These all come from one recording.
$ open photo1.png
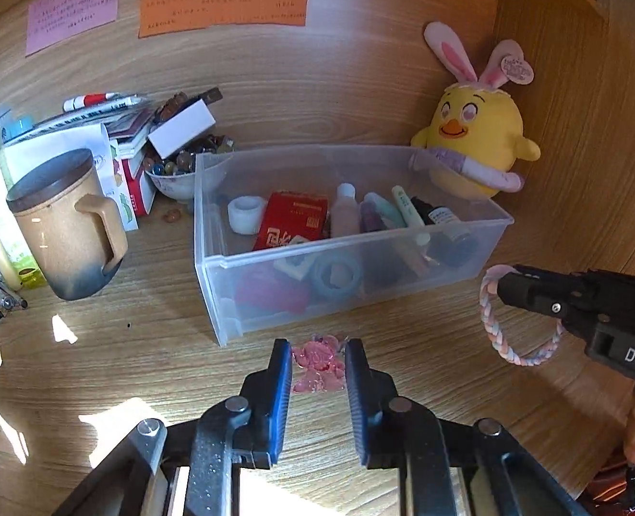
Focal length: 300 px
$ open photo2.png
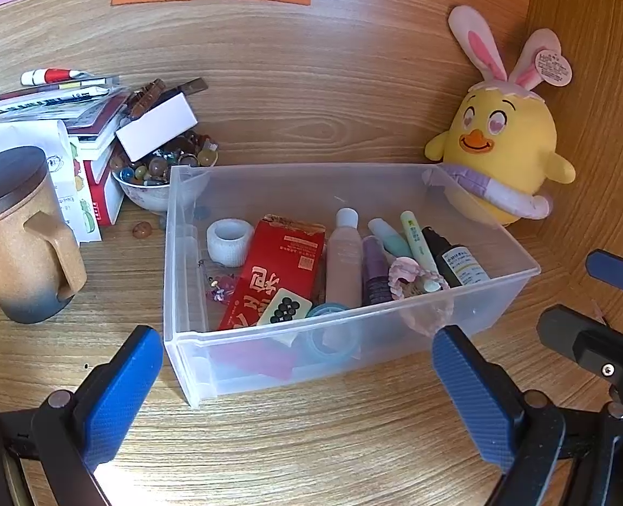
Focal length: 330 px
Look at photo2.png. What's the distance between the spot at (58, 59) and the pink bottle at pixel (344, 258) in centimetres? 36.4 cm
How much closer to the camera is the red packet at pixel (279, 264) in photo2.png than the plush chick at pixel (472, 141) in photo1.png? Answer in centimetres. 7.1 cm
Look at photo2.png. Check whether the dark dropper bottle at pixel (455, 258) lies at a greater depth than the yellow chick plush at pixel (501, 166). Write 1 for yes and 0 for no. 0
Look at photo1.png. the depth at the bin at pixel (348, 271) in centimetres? 19.0 cm
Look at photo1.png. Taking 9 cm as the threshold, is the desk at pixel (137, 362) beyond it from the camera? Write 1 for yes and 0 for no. 1
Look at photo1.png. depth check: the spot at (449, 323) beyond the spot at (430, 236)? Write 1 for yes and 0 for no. 1
